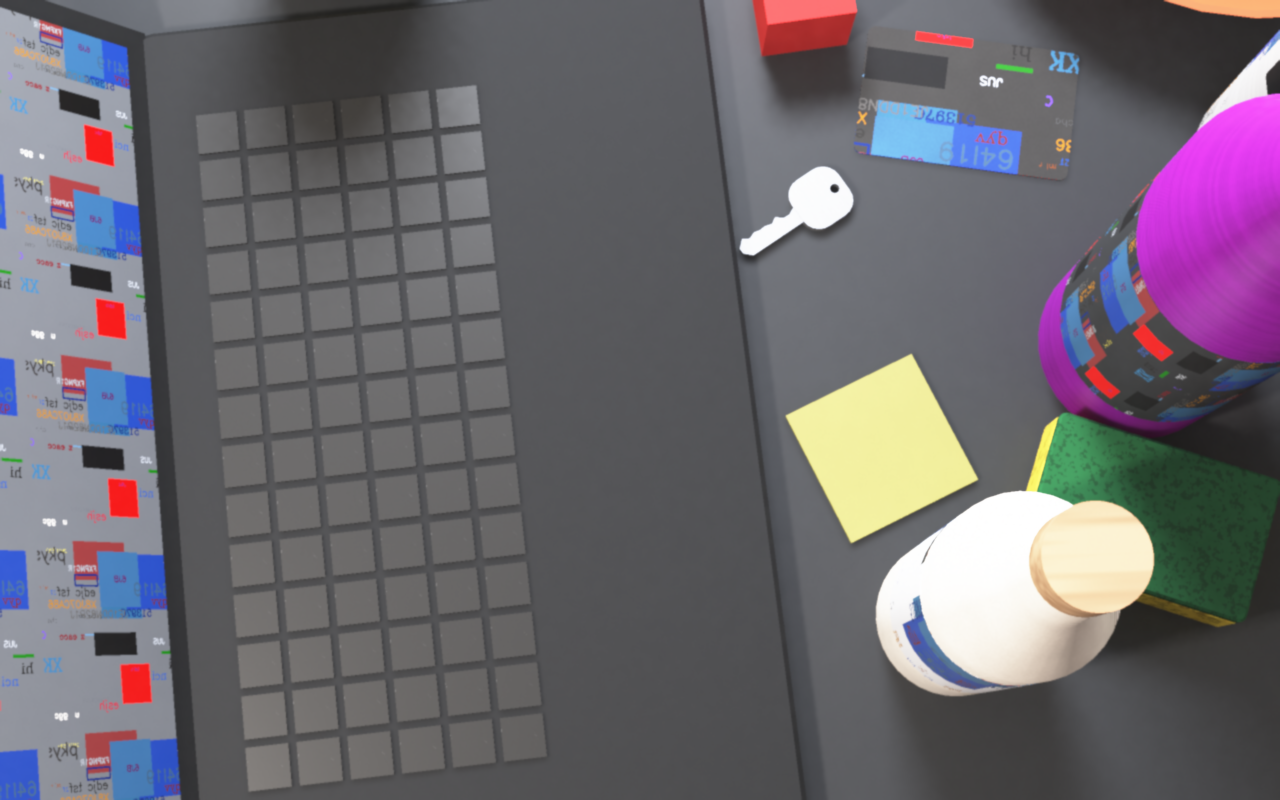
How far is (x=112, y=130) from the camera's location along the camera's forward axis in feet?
2.453

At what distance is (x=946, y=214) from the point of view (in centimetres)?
77.4

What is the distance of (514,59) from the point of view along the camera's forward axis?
2.533 ft

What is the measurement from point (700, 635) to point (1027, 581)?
21.2 cm

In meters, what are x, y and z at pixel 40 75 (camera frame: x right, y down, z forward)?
(-0.223, -0.120, 0.722)

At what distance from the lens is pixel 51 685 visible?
671mm

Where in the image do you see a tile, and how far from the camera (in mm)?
(881, 448), 755 mm

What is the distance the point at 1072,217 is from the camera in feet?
2.540

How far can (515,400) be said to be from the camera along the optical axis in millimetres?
747

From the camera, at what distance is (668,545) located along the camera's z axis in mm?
738

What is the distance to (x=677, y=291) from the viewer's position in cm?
75.6

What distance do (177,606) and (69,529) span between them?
57 mm

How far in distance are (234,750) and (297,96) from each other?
25.5 centimetres

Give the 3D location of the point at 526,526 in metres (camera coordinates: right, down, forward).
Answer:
(-0.043, 0.048, 0.739)

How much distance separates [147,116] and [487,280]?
150 millimetres

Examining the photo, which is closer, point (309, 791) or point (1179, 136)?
point (309, 791)

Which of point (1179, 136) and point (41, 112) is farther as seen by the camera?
point (1179, 136)

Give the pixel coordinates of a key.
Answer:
(805, 209)
